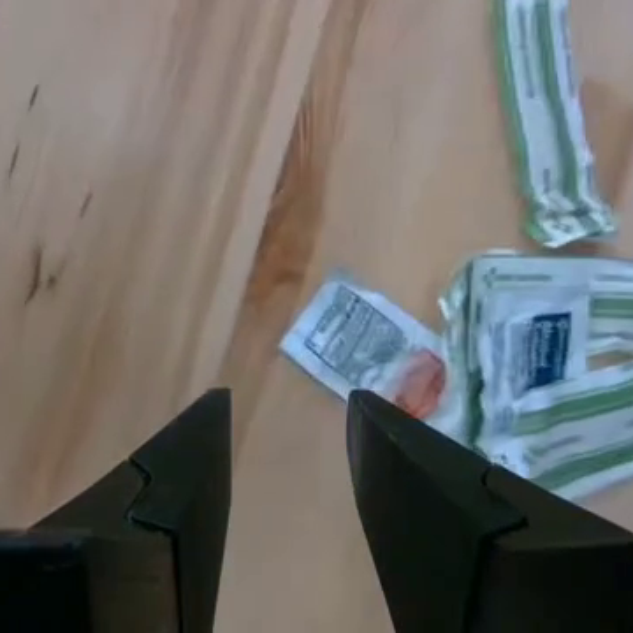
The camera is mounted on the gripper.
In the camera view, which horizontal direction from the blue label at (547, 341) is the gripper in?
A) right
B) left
B) left
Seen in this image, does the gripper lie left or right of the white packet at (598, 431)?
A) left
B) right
A) left
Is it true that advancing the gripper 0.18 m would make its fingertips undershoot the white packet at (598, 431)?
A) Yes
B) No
B) No
